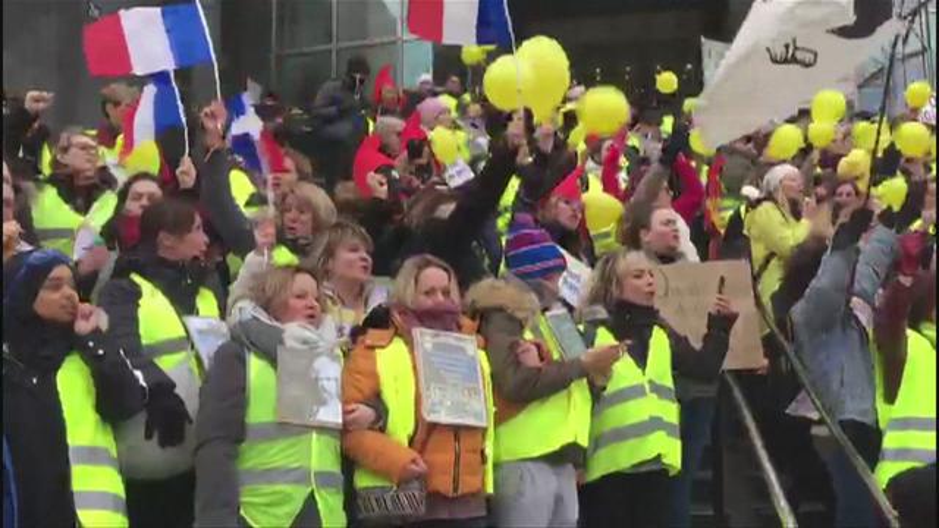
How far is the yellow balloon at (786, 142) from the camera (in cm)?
995.3
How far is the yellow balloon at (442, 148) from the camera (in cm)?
989.1
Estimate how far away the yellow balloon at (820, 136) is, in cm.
1045.3
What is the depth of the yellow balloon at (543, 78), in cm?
675.0
